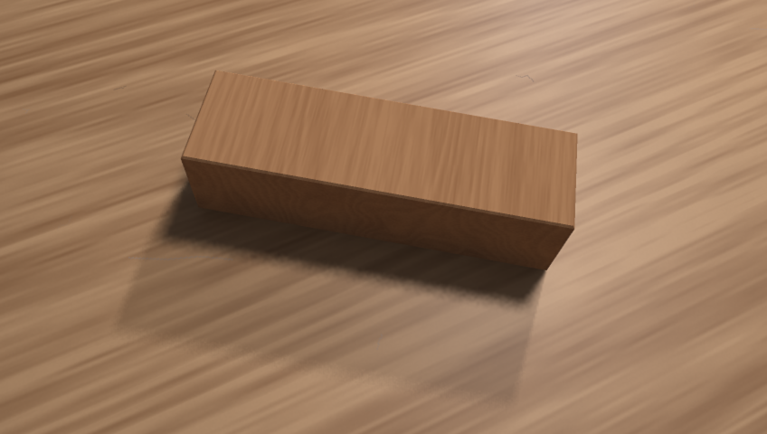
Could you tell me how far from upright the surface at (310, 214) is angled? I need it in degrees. 0
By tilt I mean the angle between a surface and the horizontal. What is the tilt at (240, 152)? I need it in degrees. 0
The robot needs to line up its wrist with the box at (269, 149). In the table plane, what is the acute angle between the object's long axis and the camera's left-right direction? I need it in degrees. 10
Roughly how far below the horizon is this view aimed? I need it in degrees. 61
